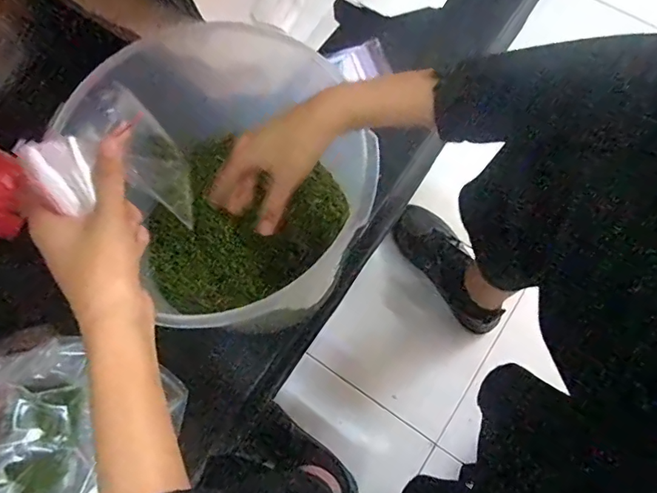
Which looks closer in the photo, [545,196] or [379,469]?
[545,196]

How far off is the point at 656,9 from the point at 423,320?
2.968 feet

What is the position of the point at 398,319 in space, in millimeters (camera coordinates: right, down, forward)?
(116, 121, 785)

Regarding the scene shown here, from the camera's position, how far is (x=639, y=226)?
1.104 feet

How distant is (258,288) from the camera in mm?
547

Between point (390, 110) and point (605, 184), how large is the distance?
16.1 centimetres

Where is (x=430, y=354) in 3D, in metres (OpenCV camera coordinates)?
(0.165, 0.175, 0.767)

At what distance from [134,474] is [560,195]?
1.104 ft

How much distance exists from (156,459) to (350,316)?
556 millimetres

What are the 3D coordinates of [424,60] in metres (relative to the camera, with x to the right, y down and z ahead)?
(0.163, -0.314, 0.800)

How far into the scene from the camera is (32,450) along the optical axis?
1.662 feet

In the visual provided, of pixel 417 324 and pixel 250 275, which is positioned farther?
pixel 417 324

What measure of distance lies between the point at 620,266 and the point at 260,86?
551 mm

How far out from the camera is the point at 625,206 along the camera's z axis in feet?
1.099

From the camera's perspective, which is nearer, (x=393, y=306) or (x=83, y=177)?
(x=83, y=177)

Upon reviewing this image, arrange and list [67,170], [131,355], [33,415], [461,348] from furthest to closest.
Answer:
[461,348] → [33,415] → [67,170] → [131,355]

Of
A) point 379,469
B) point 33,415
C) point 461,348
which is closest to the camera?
point 33,415

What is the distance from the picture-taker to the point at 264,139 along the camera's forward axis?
0.392 meters

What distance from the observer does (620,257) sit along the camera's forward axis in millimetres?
356

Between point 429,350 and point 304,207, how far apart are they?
349 millimetres

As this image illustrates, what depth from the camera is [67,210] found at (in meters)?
0.286

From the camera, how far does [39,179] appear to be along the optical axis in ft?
0.917

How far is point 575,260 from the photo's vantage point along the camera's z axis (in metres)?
0.377
